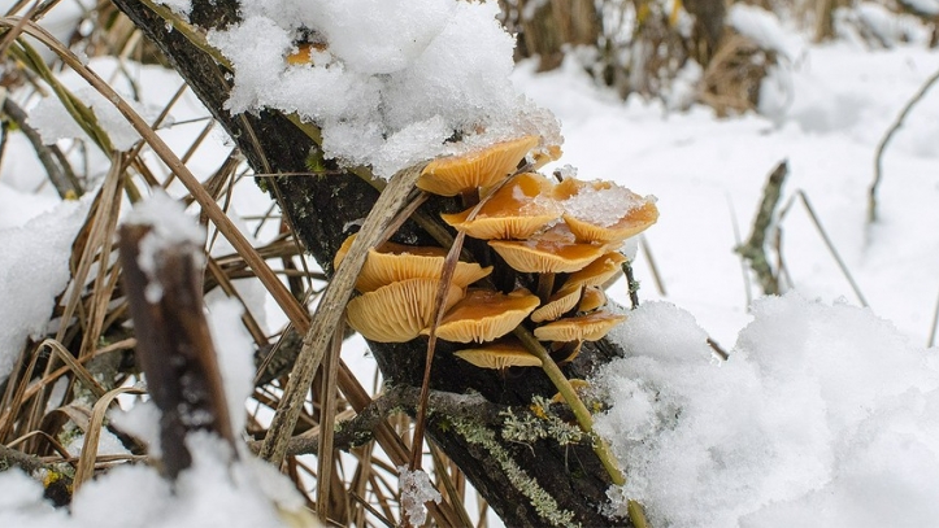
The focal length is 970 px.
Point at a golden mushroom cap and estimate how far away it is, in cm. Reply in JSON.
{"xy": [408, 265], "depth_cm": 29.2}
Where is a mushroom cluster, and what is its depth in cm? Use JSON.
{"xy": [518, 240], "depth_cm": 30.4}
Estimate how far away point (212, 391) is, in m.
0.211
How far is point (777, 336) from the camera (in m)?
0.335
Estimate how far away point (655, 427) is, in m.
0.315
